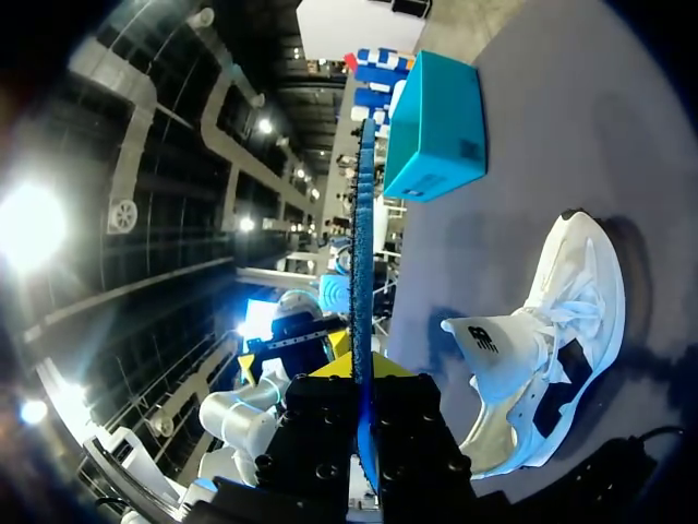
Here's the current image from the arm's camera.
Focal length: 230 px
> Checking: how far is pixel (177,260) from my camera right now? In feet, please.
The distance from the camera to pixel (177,260) is 13.4 feet.
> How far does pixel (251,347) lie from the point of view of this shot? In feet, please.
From where the picture was taken, pixel (251,347) is about 0.9 feet away.
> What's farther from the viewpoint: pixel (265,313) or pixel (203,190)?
Out of pixel (265,313) and pixel (203,190), the one further from the camera is pixel (203,190).
